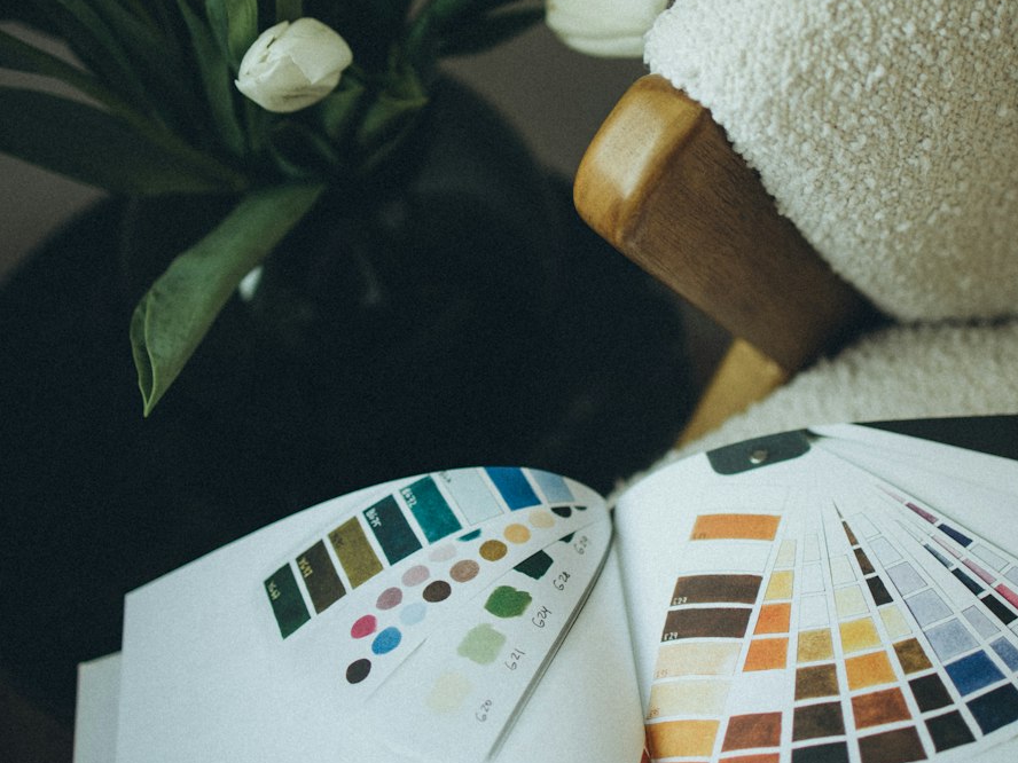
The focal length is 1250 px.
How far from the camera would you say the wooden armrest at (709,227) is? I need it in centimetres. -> 51.7 cm, roughly.
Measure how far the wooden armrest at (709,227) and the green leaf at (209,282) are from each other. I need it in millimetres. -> I'd say 201 mm.
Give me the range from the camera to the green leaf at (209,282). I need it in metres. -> It's roughly 0.483 m from the lens.
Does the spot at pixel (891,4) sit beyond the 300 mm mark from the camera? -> yes
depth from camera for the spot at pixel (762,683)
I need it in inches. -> It's about 18.6 in away.
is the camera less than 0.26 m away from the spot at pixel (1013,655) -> no
